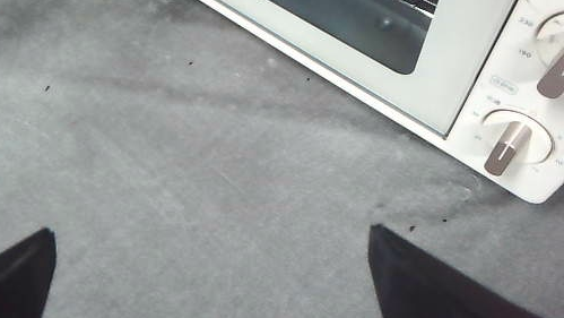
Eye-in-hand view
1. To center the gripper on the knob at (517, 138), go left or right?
right
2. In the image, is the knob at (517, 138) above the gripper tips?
yes
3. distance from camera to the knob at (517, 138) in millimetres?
264
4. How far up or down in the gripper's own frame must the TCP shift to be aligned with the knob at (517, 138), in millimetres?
32 down
